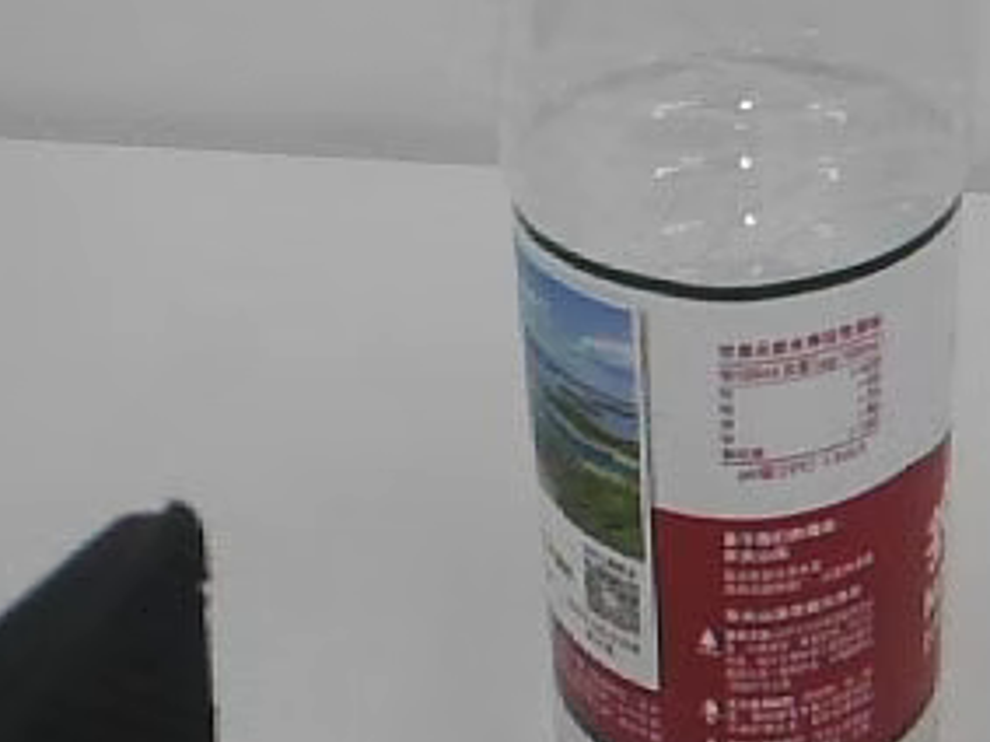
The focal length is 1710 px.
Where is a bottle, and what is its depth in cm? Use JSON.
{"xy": [739, 12], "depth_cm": 20.0}
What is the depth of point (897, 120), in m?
0.21
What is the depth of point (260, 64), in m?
0.51
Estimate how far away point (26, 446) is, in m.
0.39
